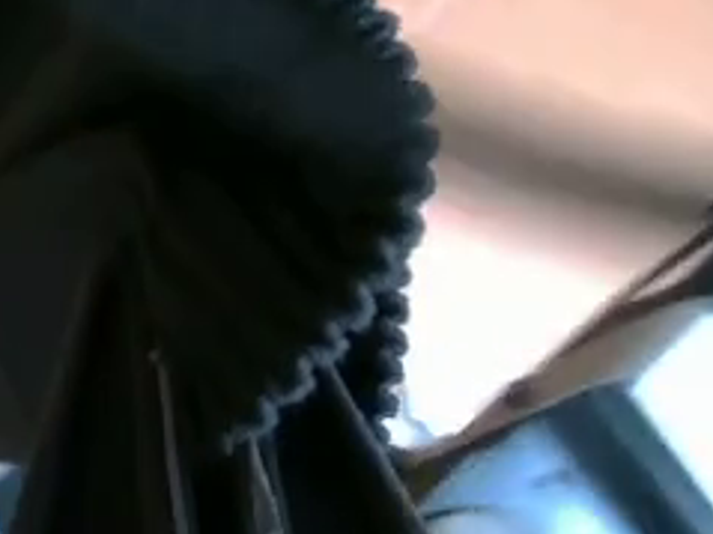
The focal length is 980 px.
- How far off is the point at column 541, row 496 from whoever took this picture in metres? Number only.
= 0.43
- depth of the point at column 469, row 219
[metres] Number only.
= 1.38
- Please give distance of the point at column 532, row 1 from the point at column 469, row 219. [metres] Number only.
= 0.32
- Are the camera and the point at column 508, row 329 separated by more than 0.6 m? (yes/no)
= Yes.
- Looking at this photo, what's the depth of the point at column 565, row 514 in metres? Number only.
= 0.43
- How far off is the point at column 502, row 93 from whoever took this picture in metres? Number only.
= 1.41
